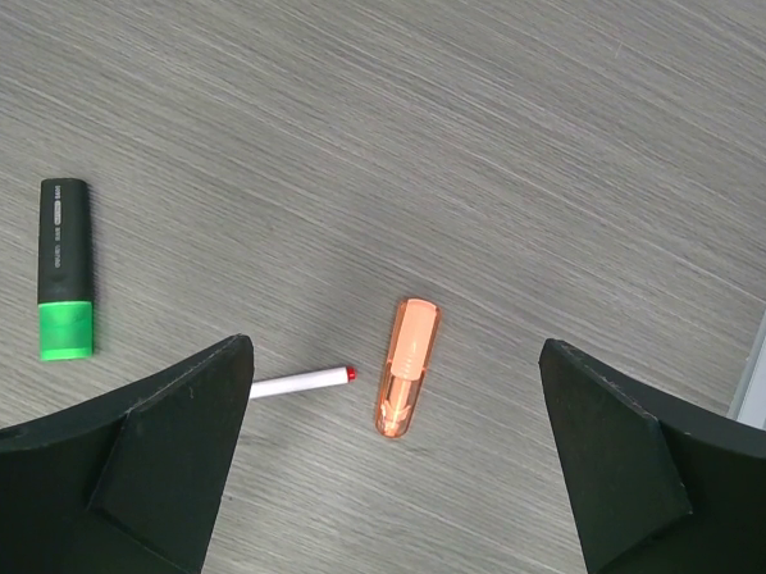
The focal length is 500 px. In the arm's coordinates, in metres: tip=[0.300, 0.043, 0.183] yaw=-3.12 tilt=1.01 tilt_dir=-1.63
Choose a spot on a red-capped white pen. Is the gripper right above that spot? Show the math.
Red-capped white pen: pixel (300, 385)
Going straight down, the gripper lands at: (361, 348)
Error right in the image ~ -0.036 m
Error up in the image ~ -0.022 m
Image right, in the arm's axes = (cos(yaw), sin(yaw)) = (cos(-3.12), sin(-3.12)) = (-1.000, -0.022)
Image up, in the arm's axes = (-sin(yaw), cos(yaw)) = (0.022, -1.000)
Move = error right * image right + error up * image up = -0.036 * (-1.000, -0.022) + (-0.022) * (0.022, -1.000) = (0.036, 0.023) m
Goal = tip + move = (0.300, 0.043) + (0.036, 0.023) = (0.336, 0.066) m
Length of the move = sqrt(0.036**2 + 0.023**2) = 0.043 m
Lined up (within 0.02 m)? 0.043 >= 0.02, so no
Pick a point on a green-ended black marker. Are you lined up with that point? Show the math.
Green-ended black marker: pixel (67, 288)
Going straight down, the gripper lands at: (361, 348)
Error right in the image ~ -0.166 m
Error up in the image ~ 0.032 m
Image right, in the arm's axes = (cos(yaw), sin(yaw)) = (cos(-3.12), sin(-3.12)) = (-1.000, -0.022)
Image up, in the arm's axes = (-sin(yaw), cos(yaw)) = (0.022, -1.000)
Move = error right * image right + error up * image up = -0.166 * (-1.000, -0.022) + 0.032 * (0.022, -1.000) = (0.167, -0.028) m
Goal = tip + move = (0.300, 0.043) + (0.167, -0.028) = (0.467, 0.015) m
Length of the move = sqrt(0.167**2 + (-0.028)**2) = 0.169 m
Lined up (within 0.02 m)? 0.169 >= 0.02, so no
